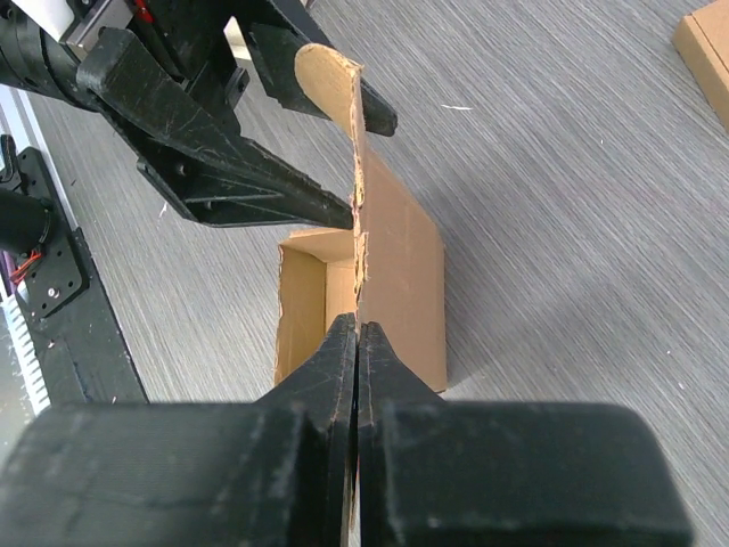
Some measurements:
Input: Seen from the camera, which is farther off, the spot at column 337, row 356 or the spot at column 670, row 456?
A) the spot at column 337, row 356
B) the spot at column 670, row 456
Output: B) the spot at column 670, row 456
Input: I'm checking: the spot at column 32, row 267 further than 100 cm from the camera?
A) No
B) Yes
Output: A) No
Input: Depth to the spot at column 129, row 16, please.
A) 16 cm
B) 87 cm
C) 49 cm
D) 28 cm
Output: A) 16 cm
Input: What's the camera depth reading for the spot at column 689, row 327?
A) 29 cm
B) 54 cm
Output: A) 29 cm
Input: Estimate depth: the spot at column 376, row 145.
A) 17 cm
B) 38 cm
Output: B) 38 cm
Input: Is the gap between the camera and the spot at column 670, row 294 smaller than 13 cm?
A) No
B) Yes
Output: A) No
